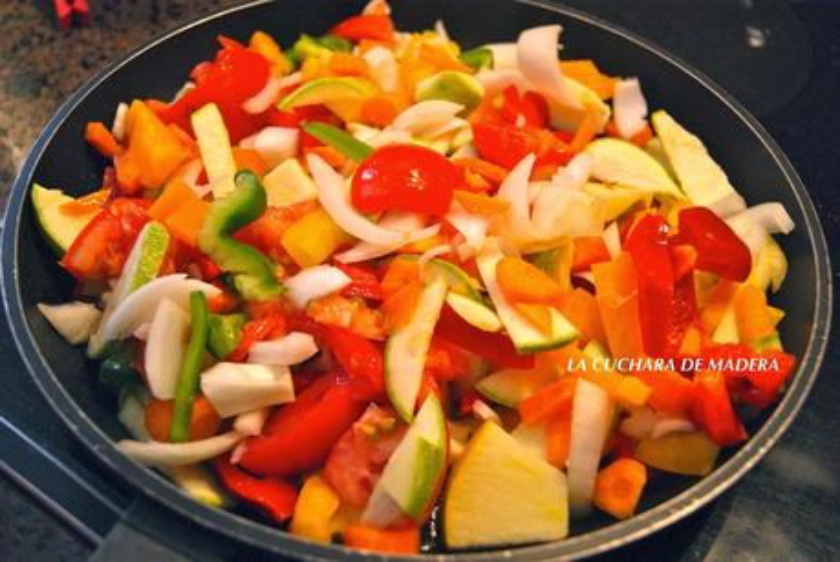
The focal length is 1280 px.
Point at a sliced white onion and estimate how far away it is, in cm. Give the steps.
Location: (586, 443)
Edge pixels: (579, 515), (592, 383)
Apparent size = √((592 - 579)² + (515 - 383)²) = 133 px
Actual size ≈ 4.3 cm
Distance = focal length · actual size / apparent size = 1280 · 4.3 / 133 = 41.4 cm
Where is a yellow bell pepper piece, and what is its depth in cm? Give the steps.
Location: (679, 453)
Edge pixels: (635, 451), (716, 454)
Apparent size = √((716 - 635)² + (454 - 451)²) = 81 px
Actual size ≈ 2.6 cm
Distance = focal length · actual size / apparent size = 1280 · 2.6 / 81 = 41.1 cm
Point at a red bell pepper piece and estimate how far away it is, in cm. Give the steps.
Location: (654, 281)
Edge pixels: (648, 215), (657, 356)
Apparent size = √((657 - 648)² + (356 - 215)²) = 141 px
Actual size ≈ 4.7 cm
Distance = focal length · actual size / apparent size = 1280 · 4.7 / 141 = 42.7 cm
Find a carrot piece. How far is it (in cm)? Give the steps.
Location: (619, 304)
Edge pixels: (613, 260), (626, 356)
Apparent size = √((626 - 613)² + (356 - 260)²) = 97 px
Actual size ≈ 3.2 cm
Distance = focal length · actual size / apparent size = 1280 · 3.2 / 97 = 42.2 cm
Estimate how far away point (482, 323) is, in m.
0.42
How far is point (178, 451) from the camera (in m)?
0.41
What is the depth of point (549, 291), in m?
0.43
